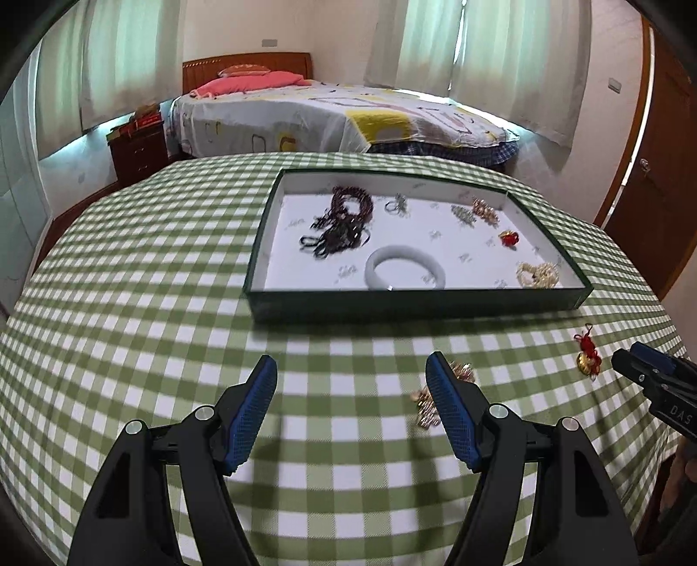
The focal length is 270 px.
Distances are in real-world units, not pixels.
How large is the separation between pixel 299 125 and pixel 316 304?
632mm

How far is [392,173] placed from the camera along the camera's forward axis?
313 mm

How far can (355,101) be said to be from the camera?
2.269ft

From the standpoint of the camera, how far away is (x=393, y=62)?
144.3 cm

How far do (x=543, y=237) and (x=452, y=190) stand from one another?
14.0cm

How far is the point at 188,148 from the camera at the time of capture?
132.4 cm

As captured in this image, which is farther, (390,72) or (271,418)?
(390,72)

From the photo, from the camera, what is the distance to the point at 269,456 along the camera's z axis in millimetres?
119

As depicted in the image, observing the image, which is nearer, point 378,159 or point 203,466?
point 203,466

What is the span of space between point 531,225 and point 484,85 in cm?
158.1

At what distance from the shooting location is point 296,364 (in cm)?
16.2

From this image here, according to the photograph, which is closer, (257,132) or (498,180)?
(498,180)

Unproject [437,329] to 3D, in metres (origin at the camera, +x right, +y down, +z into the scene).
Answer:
(0.063, 0.029, 0.190)

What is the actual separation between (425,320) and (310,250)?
117 mm

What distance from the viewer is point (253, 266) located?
0.17 m

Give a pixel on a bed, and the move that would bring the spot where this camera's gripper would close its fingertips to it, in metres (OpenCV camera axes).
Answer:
[331,118], offset (-0.048, -0.436, 0.395)

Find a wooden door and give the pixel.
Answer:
[658,174]

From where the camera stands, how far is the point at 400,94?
55.24 inches

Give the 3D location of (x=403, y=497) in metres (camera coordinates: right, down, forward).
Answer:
(0.027, 0.109, 0.109)

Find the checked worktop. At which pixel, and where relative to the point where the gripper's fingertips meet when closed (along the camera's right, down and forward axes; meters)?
(131, 305), offset (-0.193, -0.022, 0.044)

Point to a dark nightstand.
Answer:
[140,146]
